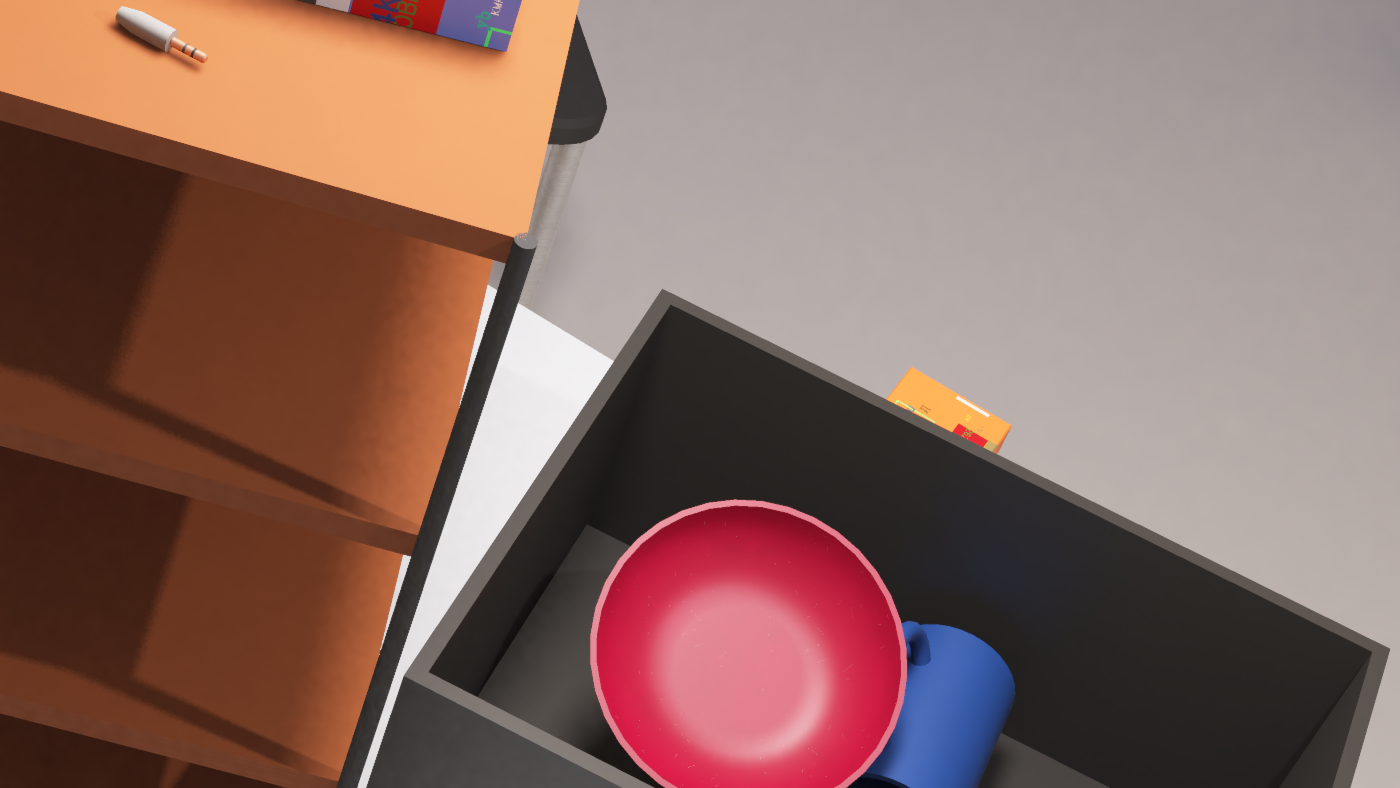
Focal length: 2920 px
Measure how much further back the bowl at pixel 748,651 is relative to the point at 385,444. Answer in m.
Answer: 0.30
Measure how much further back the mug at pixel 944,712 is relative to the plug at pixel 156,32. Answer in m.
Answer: 0.45
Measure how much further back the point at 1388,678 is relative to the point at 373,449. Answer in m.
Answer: 1.88
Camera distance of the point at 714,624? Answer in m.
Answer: 1.42
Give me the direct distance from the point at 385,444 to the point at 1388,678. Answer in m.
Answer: 2.07
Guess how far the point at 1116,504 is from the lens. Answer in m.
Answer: 3.07
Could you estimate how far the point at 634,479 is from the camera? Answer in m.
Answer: 1.54
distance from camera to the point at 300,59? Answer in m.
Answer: 1.03
